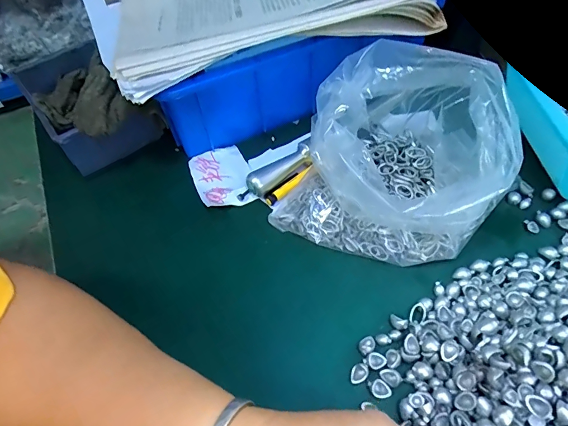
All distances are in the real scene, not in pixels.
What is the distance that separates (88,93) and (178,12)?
0.357 ft

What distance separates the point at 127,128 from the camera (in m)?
0.362

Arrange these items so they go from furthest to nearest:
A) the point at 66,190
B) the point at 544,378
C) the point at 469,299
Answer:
1. the point at 66,190
2. the point at 469,299
3. the point at 544,378

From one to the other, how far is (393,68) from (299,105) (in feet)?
0.335

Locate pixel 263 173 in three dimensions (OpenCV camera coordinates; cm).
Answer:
(-1.8, -3.5, 34.9)

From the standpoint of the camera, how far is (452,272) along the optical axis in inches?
11.46

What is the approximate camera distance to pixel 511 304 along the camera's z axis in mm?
256

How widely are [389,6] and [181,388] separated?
308 millimetres

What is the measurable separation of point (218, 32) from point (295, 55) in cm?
6.7

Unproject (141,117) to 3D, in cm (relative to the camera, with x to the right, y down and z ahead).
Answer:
(-12.5, -8.3, 35.2)

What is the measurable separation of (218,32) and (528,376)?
1.041ft

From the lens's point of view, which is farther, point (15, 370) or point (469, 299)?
point (469, 299)

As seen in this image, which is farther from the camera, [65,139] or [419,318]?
[65,139]

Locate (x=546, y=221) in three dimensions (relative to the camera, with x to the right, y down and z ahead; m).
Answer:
(0.203, 0.006, 0.311)

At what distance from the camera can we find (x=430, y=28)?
33.7cm

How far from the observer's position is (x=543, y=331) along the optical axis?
9.21 inches

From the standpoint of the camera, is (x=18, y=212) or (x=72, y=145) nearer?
(x=72, y=145)

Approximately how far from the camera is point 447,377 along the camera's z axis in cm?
24.1

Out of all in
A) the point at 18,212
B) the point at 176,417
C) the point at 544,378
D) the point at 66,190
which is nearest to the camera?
the point at 176,417

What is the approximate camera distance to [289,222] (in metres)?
0.326

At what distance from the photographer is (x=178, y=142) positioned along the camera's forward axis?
384 mm

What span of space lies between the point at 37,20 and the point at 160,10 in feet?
7.252

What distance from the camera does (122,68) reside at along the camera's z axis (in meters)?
0.311
